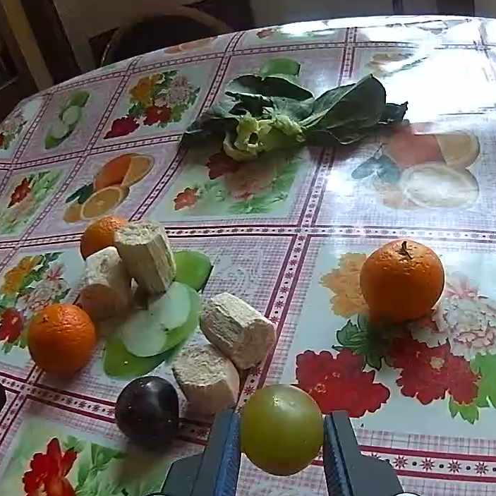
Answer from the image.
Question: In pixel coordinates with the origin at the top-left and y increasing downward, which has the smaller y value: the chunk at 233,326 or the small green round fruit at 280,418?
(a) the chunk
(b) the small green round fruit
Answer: a

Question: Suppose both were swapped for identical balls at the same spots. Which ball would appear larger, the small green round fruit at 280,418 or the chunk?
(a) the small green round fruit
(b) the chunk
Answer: a

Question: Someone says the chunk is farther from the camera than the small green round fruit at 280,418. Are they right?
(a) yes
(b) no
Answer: a

